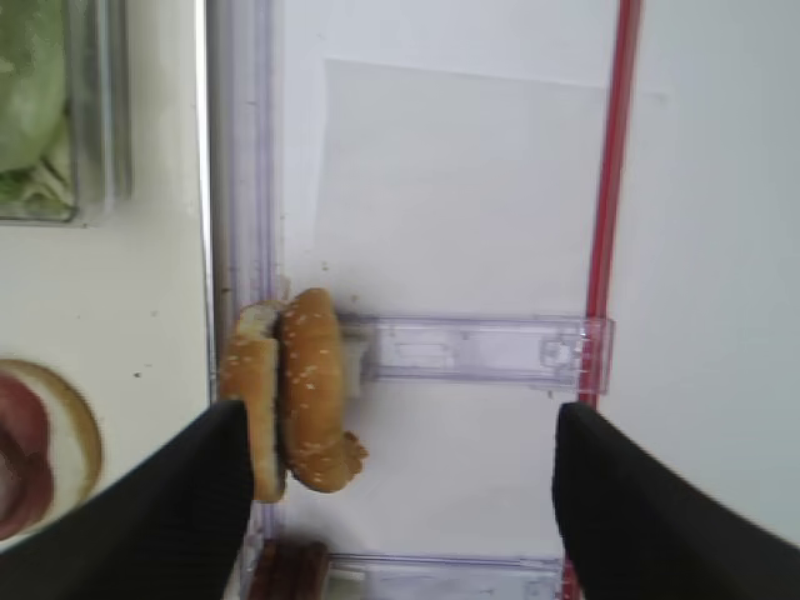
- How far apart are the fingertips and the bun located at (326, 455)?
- 127 mm
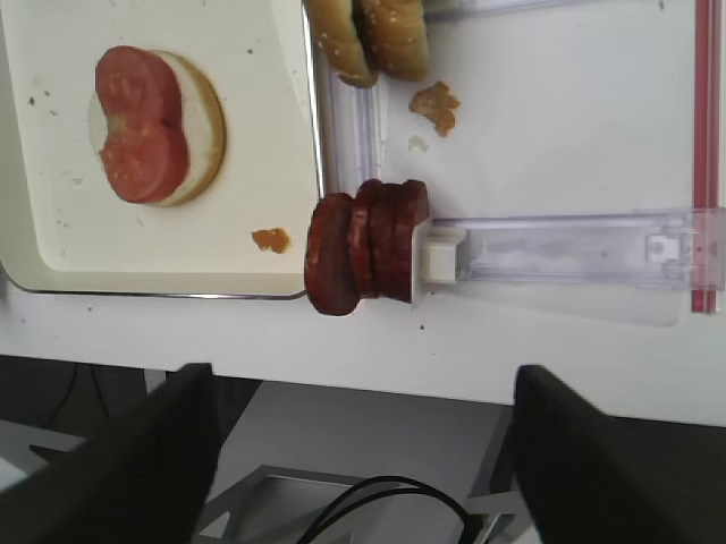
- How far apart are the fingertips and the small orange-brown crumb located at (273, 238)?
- 230 mm
